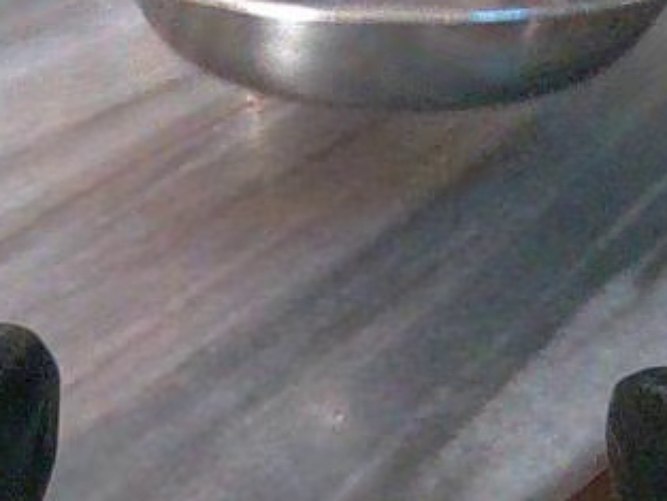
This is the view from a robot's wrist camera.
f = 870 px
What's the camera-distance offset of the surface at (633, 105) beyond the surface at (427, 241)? That's about 4.4 centimeters.
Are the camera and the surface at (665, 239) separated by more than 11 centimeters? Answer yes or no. yes
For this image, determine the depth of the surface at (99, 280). It's 20.7 centimeters away.
